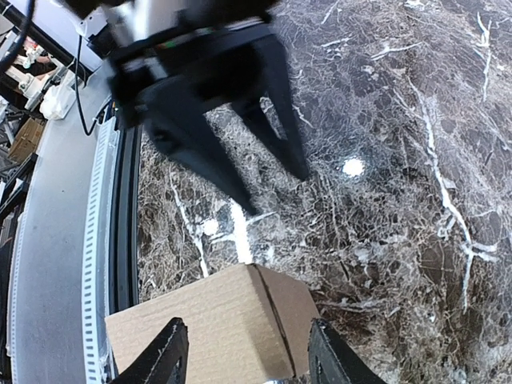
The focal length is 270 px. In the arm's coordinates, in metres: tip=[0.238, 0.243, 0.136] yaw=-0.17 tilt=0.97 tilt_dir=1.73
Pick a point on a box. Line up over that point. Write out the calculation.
Box: pixel (248, 315)
Where the gripper would land: (269, 329)
Gap right in the picture: about -0.009 m
Gap up in the picture: about 0.006 m
Picture right, in the arm's axes = (cos(yaw), sin(yaw)) = (cos(-0.17), sin(-0.17)) = (0.986, -0.169)
Picture up, in the arm's axes = (-sin(yaw), cos(yaw)) = (0.169, 0.986)
Move = gap right * picture right + gap up * picture up = -0.009 * (0.986, -0.169) + 0.006 * (0.169, 0.986) = (-0.008, 0.007) m
Target = tip + move = (0.238, 0.243) + (-0.008, 0.007) = (0.230, 0.250) m
Length of the move = sqrt((-0.008)^2 + 0.007^2) = 0.011 m
Lined up already (within 0.02 m)? 0.011 < 0.02, so yes
